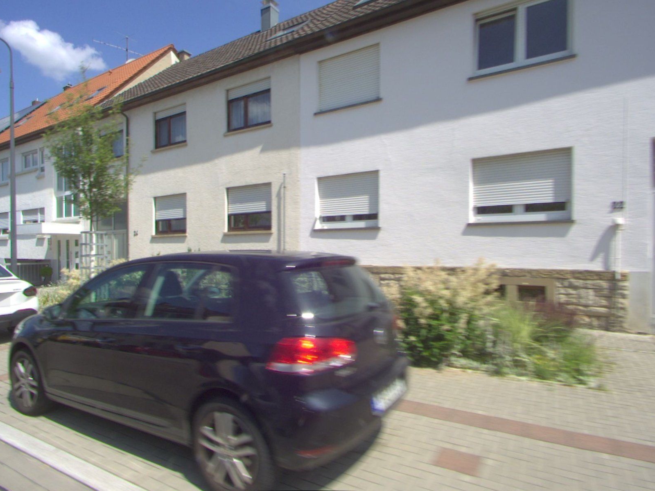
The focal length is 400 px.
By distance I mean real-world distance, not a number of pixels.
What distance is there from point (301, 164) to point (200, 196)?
13.0ft

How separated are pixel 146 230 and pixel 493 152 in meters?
11.6

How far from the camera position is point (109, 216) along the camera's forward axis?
6.52 m

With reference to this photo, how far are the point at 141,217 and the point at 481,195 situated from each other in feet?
38.0

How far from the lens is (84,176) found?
6.56 metres

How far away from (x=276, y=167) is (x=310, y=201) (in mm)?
1503

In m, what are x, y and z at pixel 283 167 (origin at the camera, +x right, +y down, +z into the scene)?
(-1.22, -2.08, 11.09)

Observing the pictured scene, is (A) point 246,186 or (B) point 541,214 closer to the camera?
(B) point 541,214

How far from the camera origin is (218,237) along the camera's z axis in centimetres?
1235

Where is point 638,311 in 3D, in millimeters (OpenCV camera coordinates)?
(5342, 1099, 7236)

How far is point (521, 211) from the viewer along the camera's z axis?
8.30m

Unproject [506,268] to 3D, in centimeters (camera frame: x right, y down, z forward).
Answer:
(356, 44, 827)

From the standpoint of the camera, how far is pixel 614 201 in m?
7.42

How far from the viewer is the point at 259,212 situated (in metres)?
11.7

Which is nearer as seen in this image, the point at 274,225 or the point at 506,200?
the point at 506,200

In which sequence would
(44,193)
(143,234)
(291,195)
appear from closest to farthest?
(291,195) → (143,234) → (44,193)

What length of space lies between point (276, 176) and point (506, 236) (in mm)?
6047

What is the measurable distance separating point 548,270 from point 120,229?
14.6 metres

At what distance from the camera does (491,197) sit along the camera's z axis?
8542 millimetres

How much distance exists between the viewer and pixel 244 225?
12039mm

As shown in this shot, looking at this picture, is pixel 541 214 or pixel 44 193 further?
pixel 44 193

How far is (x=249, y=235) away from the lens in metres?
11.7

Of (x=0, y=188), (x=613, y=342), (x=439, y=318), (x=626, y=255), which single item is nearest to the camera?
(x=439, y=318)
